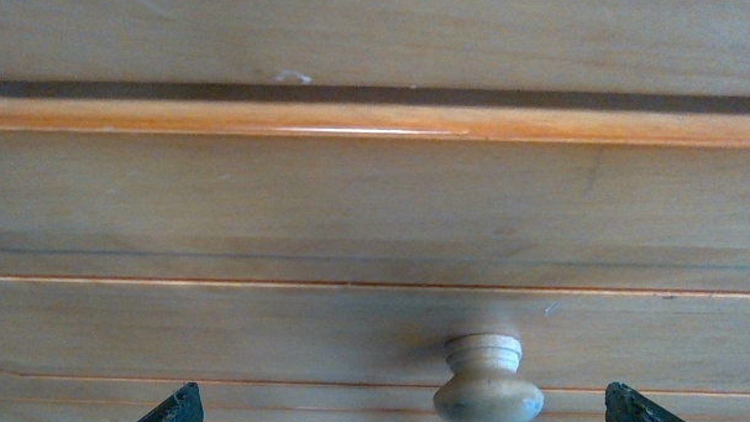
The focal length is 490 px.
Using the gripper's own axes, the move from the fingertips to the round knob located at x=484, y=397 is 20 millimeters to the right, 5 millimeters down and 5 millimeters forward.
